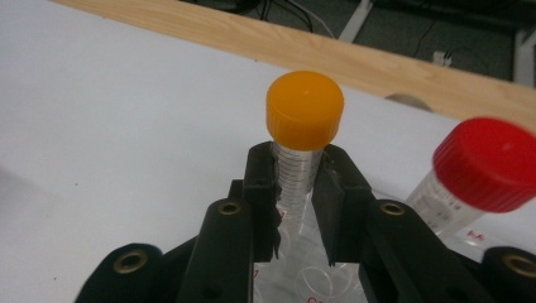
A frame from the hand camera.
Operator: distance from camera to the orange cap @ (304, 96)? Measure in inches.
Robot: 2.4in
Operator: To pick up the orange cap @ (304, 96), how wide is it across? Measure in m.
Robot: 0.016m
